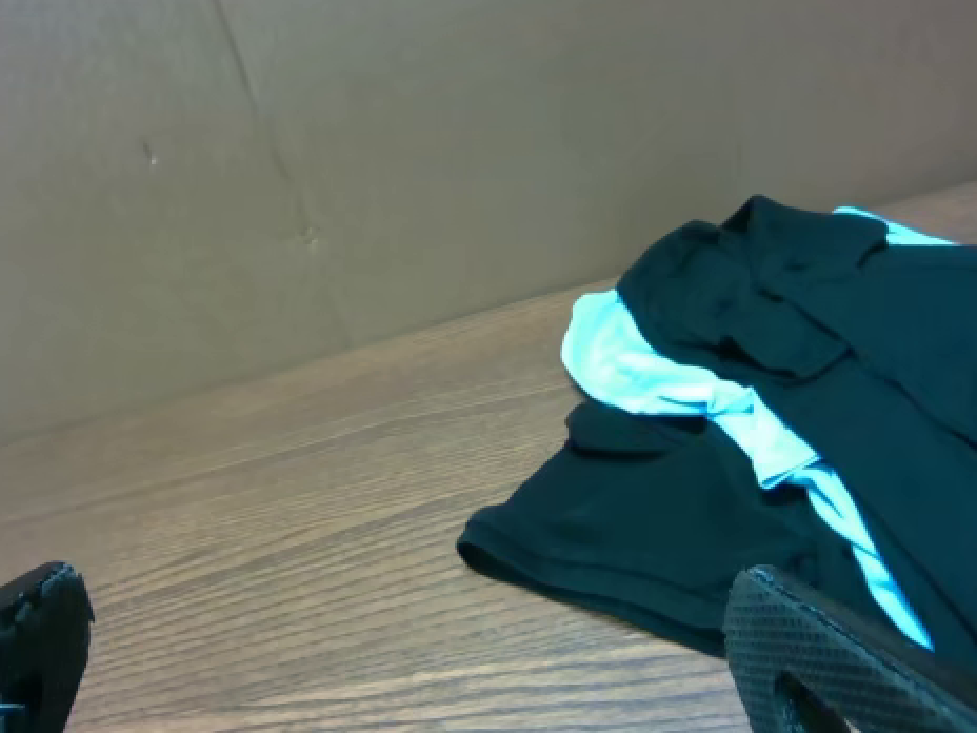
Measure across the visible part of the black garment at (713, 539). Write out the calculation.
Actual size ≈ 16.8 cm
Edges: (536, 476), (865, 593)
Size in pixels = sqrt((865 - 536)^2 + (593 - 476)^2) = 349 px
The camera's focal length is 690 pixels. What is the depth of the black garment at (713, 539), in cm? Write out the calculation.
Distance = focal length * actual size / size in pixels = 690 * 16.8 / 349 = 33.2 cm
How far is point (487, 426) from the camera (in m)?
0.47
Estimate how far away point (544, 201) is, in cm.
58.2
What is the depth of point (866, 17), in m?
0.51
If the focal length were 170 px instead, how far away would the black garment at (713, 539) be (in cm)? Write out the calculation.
Distance = focal length * actual size / size in pixels = 170 * 16.8 / 349 = 8.2 cm
